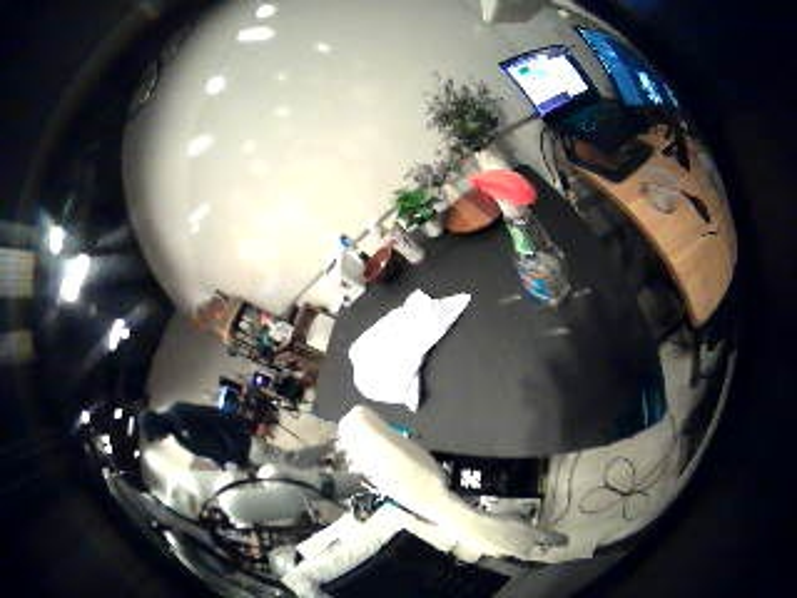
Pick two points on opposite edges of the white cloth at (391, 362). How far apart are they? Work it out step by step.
Real size ≈ 34.3 cm
Endpoints: (373, 400), (424, 295)
Size in pixels = √((424 − 373)² + (400 − 295)²) = 117 px
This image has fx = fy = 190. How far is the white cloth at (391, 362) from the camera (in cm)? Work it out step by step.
Distance from the camera = focal length × real size ÷ size in pixels = 190 × 34.3 ÷ 117 = 55.7 cm
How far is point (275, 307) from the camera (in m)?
1.942
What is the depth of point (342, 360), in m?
0.770
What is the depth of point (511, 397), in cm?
28.4
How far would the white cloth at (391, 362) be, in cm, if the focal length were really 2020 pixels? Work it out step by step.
Distance from the camera = focal length × real size ÷ size in pixels = 2020 × 34.3 ÷ 117 = 592.2 cm
